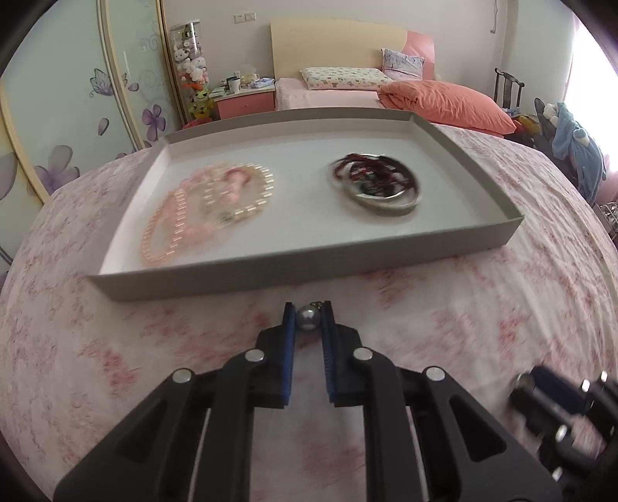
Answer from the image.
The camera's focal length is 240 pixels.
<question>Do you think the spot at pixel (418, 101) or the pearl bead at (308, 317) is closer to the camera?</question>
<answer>pearl bead at (308, 317)</answer>
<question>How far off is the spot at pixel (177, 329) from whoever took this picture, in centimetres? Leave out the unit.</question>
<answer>12.4</answer>
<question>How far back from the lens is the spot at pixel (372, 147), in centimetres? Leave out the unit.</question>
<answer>24.2</answer>
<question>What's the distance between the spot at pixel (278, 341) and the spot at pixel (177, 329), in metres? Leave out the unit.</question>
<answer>0.076</answer>
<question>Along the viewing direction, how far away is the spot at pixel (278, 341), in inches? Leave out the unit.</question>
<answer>3.6</answer>
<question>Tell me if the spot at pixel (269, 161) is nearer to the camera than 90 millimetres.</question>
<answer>Nope</answer>
